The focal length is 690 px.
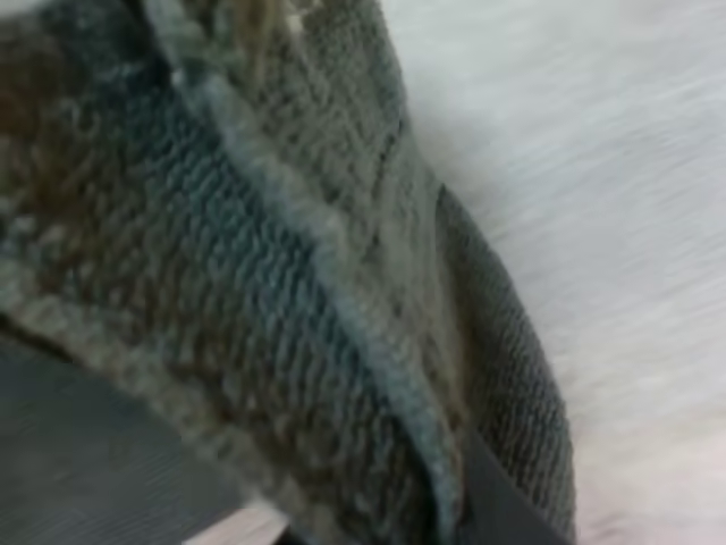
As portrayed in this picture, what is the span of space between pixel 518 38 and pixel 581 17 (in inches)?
0.80

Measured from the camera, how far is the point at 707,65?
0.22 m

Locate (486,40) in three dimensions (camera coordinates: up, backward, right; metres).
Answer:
(0.075, -0.212, 0.033)

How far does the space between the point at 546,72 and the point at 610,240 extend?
2.35 inches

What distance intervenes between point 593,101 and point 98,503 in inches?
7.82

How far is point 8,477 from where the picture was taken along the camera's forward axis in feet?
0.69

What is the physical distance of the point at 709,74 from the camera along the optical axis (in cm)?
22.4

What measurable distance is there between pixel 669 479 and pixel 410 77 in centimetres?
17.6

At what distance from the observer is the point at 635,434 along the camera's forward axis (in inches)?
10.00

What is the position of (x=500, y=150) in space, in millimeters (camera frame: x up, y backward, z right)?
(43, -221, 39)

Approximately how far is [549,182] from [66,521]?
185 mm

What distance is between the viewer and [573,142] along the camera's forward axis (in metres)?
0.22

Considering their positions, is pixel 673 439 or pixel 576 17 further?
pixel 673 439

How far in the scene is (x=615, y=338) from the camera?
0.797 feet

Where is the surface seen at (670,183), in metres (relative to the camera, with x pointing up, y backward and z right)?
(0.034, -0.231, 0.097)

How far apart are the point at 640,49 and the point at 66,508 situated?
0.23 metres

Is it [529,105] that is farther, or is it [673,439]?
[673,439]

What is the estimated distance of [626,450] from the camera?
255mm

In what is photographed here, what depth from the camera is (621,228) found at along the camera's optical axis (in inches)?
9.16

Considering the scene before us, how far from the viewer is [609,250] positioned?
23.4 centimetres
